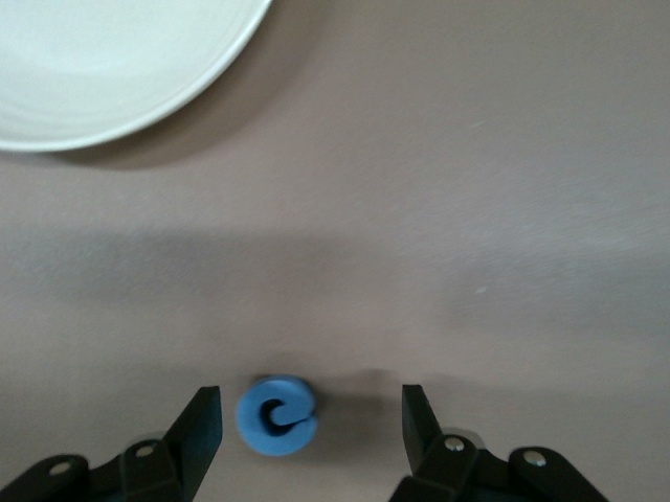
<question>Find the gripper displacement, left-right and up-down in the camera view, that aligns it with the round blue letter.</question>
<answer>Left by 0.6 inches, down by 0.3 inches.</answer>
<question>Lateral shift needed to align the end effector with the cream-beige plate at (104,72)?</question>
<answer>Left by 3.6 inches.</answer>
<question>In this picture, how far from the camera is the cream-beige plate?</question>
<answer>Around 6.9 inches.</answer>
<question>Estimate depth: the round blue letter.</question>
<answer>Around 6.6 inches.</answer>
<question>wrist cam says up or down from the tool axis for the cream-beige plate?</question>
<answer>Up.</answer>
